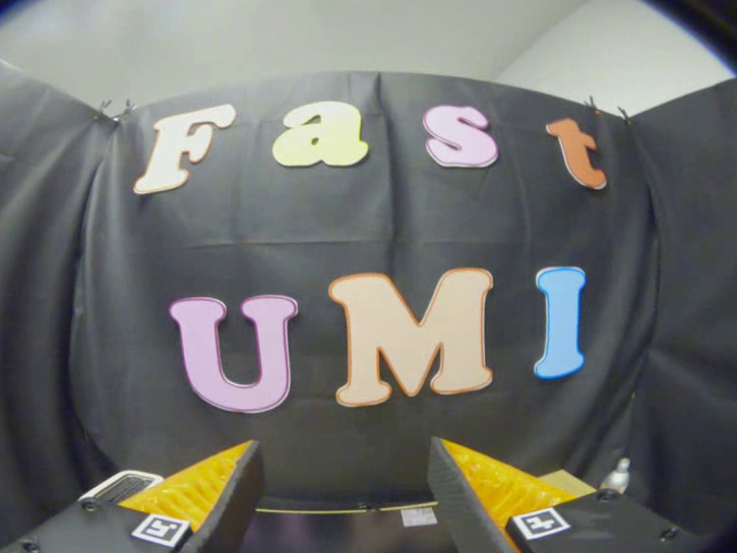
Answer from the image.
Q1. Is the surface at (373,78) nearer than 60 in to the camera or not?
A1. Yes

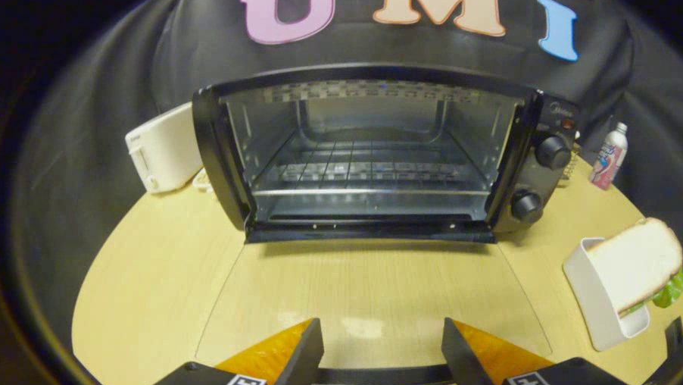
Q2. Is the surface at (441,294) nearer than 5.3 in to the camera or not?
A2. No

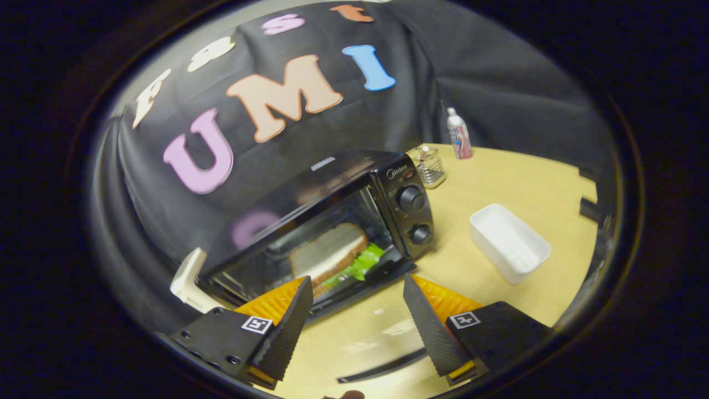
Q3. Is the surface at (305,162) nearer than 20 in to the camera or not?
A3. No

